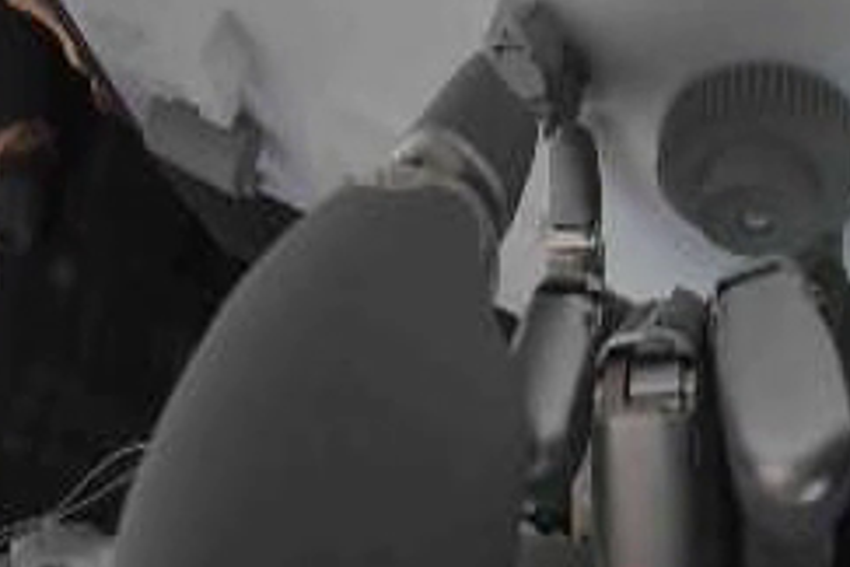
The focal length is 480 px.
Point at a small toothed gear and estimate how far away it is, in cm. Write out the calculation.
Position in the image: (760, 152)
Endpoints: (750, 253), (775, 62)
Size in the image = √((775 - 750)² + (253 - 62)²) = 193 px
True size ≈ 4.6 cm
Depth = focal length × true size / size in the image = 480 × 4.6 / 193 = 11.4 cm
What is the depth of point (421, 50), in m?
0.137
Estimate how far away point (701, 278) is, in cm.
19.5
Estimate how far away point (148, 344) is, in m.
1.216
